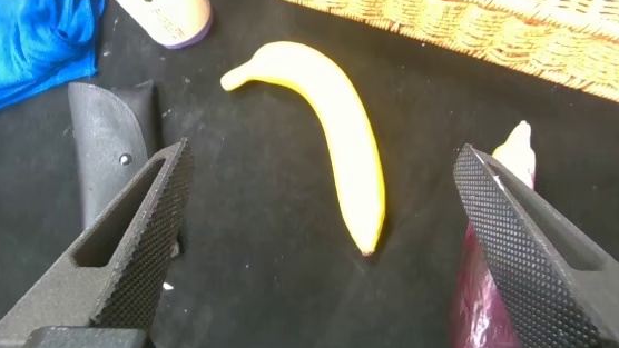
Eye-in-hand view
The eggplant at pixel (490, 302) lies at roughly 8.2 inches from the camera.
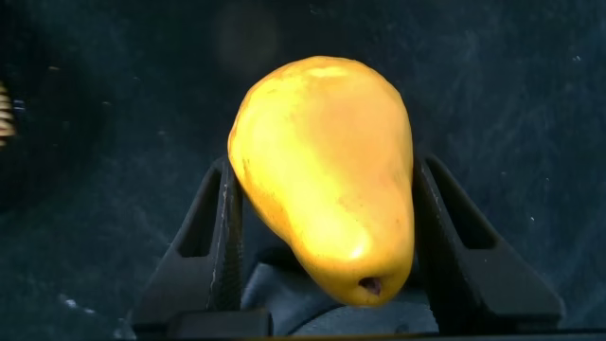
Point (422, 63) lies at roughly 6.5 inches from the camera.
